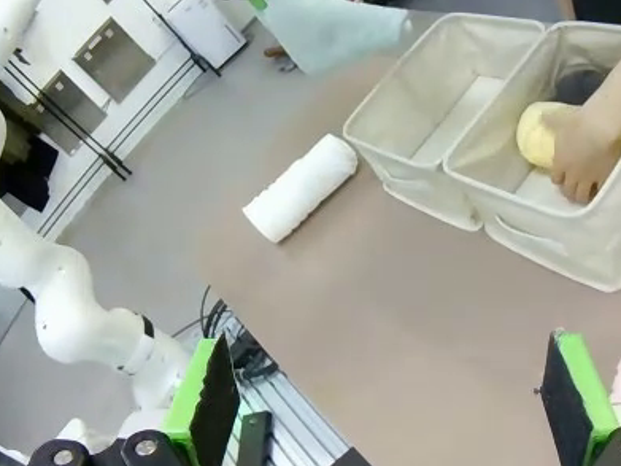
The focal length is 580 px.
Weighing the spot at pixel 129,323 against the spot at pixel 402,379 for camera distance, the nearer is the spot at pixel 402,379.
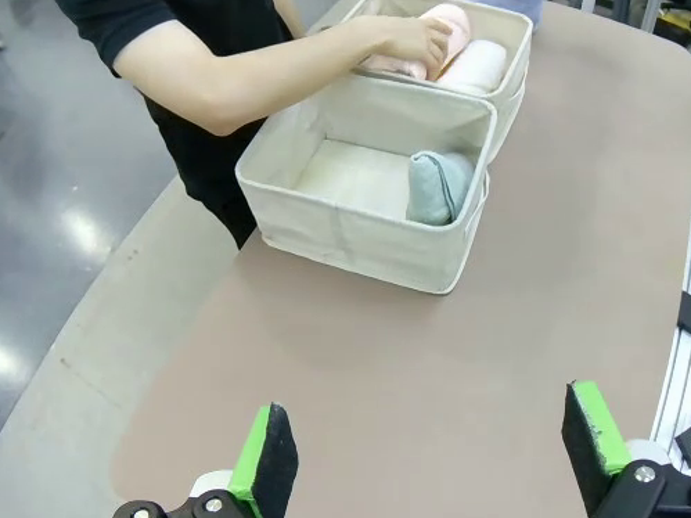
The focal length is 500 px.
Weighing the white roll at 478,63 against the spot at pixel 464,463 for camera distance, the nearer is the spot at pixel 464,463.
